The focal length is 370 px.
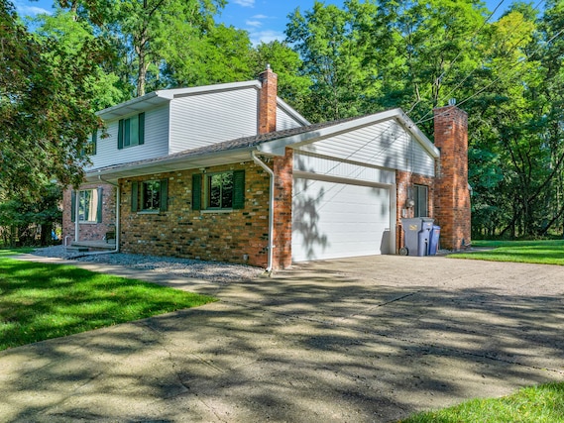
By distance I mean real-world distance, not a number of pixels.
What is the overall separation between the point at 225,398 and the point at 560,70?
30.1 meters

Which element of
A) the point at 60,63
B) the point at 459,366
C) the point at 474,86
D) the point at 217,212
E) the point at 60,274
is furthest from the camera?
the point at 474,86

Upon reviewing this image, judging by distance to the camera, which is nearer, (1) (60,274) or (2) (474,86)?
(1) (60,274)

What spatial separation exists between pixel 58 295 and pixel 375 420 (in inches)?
211

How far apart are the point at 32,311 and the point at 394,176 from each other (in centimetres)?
1020

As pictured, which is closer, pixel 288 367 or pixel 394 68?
pixel 288 367

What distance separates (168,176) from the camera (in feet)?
36.1

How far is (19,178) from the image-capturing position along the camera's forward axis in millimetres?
6233

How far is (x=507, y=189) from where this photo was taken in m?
25.9

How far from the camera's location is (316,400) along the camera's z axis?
2.57 m

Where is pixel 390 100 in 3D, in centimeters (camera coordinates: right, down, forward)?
(673, -691, 2319)

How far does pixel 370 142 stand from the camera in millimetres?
11038

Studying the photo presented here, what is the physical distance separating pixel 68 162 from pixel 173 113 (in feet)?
22.3

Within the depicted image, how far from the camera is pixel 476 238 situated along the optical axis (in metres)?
26.2

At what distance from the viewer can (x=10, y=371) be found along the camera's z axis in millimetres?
3162

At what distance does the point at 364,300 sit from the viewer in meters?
5.39

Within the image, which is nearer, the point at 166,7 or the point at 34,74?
the point at 34,74

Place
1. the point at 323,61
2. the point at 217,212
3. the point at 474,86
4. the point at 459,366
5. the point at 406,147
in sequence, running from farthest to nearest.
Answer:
the point at 323,61 > the point at 474,86 > the point at 406,147 > the point at 217,212 > the point at 459,366

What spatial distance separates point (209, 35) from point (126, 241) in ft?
68.0

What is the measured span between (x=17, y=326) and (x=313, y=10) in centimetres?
2981

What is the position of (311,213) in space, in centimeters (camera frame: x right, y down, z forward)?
(78, 5, 970)

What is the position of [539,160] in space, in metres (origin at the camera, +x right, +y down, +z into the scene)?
(17.64, -3.46, 25.38)

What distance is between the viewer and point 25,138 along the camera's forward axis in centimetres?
593
